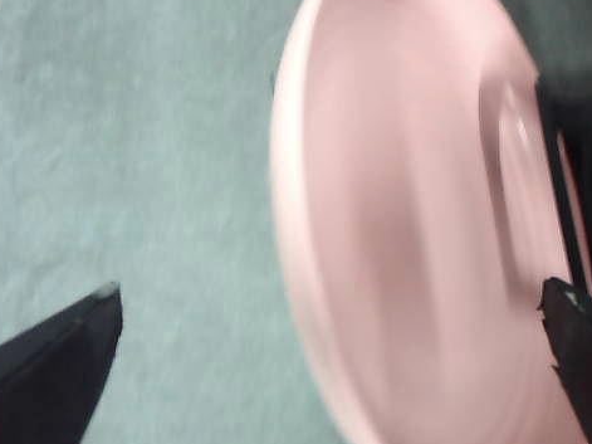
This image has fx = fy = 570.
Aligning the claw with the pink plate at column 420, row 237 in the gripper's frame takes 0.033 m right and 0.035 m down.
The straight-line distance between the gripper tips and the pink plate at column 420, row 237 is 0.106 m.
